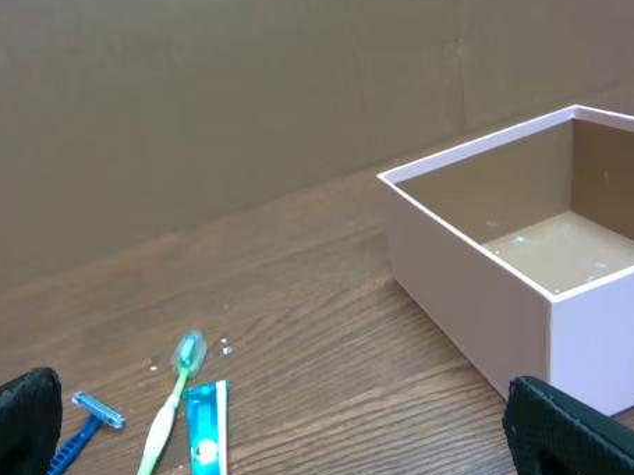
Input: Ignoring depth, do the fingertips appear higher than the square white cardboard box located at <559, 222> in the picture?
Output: No.
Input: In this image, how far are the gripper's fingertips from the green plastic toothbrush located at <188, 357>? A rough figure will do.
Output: About 30 centimetres from the green plastic toothbrush located at <188, 357>.
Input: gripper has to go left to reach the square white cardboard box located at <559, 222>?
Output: No.
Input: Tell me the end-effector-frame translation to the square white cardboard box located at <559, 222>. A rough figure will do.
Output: In the end effector's own frame, reaching the square white cardboard box located at <559, 222> takes a move of 25 centimetres right, 10 centimetres down and 30 centimetres forward.
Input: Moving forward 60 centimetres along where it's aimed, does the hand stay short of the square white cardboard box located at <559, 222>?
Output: No.
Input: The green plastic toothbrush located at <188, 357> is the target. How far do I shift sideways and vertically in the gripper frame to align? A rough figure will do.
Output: The in-plane displacement from the gripper axis to the green plastic toothbrush located at <188, 357> amounts to 8 centimetres left and 18 centimetres down.
